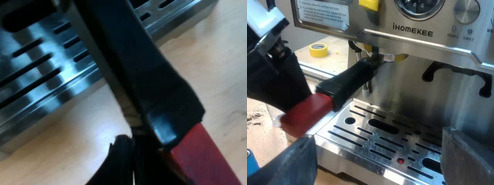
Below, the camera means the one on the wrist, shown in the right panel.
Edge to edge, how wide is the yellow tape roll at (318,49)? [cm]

5.2cm

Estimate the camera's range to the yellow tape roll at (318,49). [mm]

723mm

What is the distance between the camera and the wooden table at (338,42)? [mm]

833mm

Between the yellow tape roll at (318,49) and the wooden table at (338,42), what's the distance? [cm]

12.6cm

